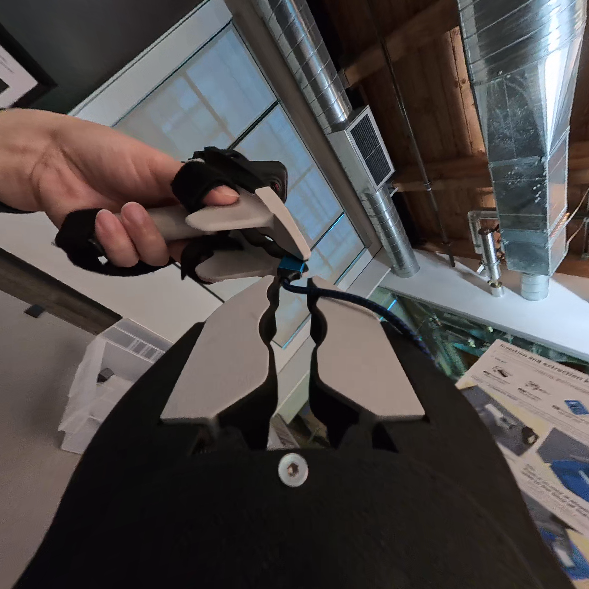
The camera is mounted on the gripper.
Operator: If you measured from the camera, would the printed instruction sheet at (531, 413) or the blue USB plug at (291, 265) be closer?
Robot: blue USB plug
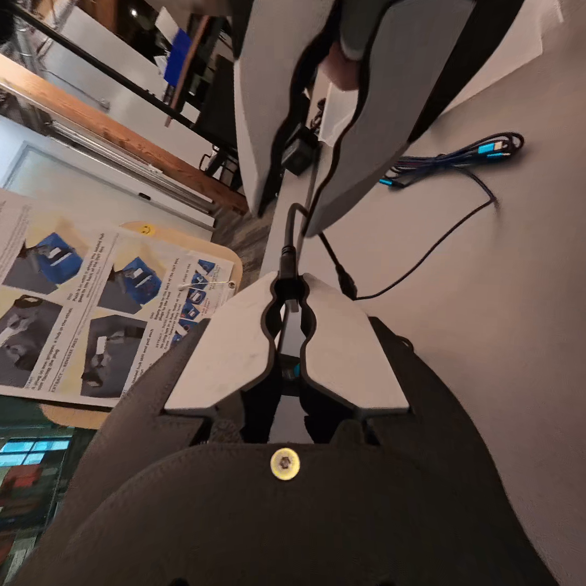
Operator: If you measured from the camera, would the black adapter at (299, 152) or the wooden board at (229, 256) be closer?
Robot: wooden board
